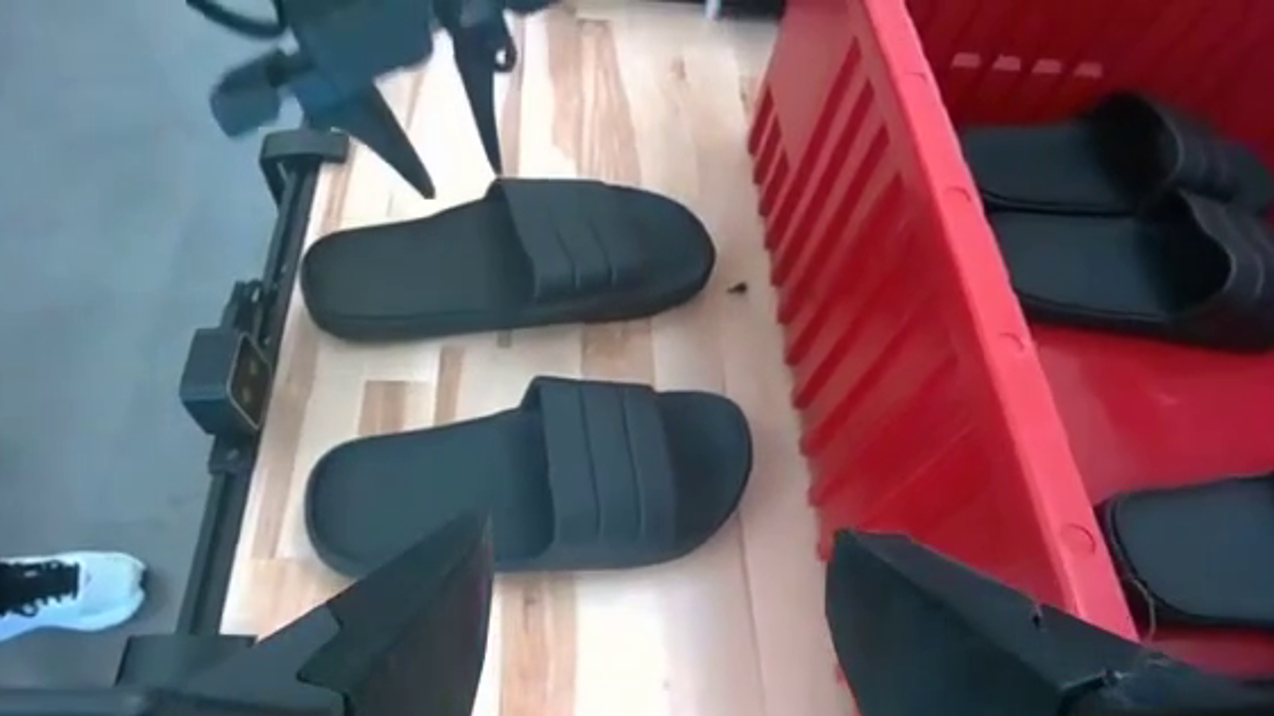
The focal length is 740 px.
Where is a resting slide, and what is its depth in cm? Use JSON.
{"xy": [1091, 166], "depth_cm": 54.1}
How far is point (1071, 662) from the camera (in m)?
0.06
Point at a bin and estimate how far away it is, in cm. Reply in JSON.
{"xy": [984, 422], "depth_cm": 23.0}
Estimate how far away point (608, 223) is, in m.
0.45
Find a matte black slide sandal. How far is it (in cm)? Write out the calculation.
Pixel: (601, 472)
Opposite edges: (310, 478), (748, 469)
Size in the image = sqrt((748 - 310)**2 + (478 - 469)**2) = 438 px
True size ~ 23.1 cm
Depth = focal length * true size / size in the image = 740 * 23.1 / 438 = 39.0 cm
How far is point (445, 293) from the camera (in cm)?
44.7
